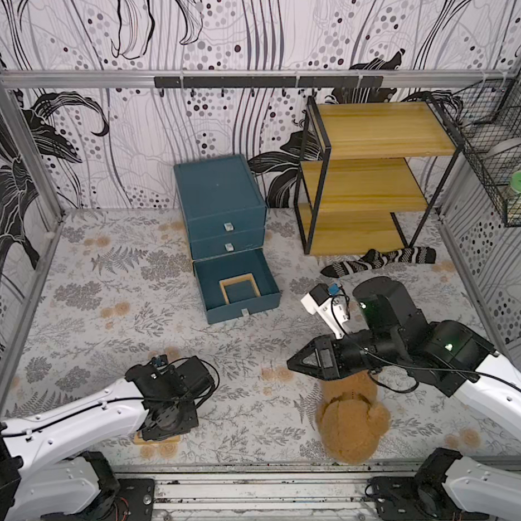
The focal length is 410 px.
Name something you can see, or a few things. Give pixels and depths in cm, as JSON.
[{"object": "white bowl in basket", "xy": [519, 154], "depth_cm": 80.5}, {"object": "black white striped sock", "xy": [372, 259], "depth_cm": 109.4}, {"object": "wooden black-framed shelf rack", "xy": [355, 167], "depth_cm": 113.6}]
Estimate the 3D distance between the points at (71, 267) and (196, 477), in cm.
62.7
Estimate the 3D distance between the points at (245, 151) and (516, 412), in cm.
85.7
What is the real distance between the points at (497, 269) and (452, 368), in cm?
70.6
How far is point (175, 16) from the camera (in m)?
0.854
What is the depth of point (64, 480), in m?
0.581
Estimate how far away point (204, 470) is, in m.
0.800
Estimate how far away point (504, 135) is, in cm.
90.0
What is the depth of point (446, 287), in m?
1.060
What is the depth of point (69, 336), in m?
0.977
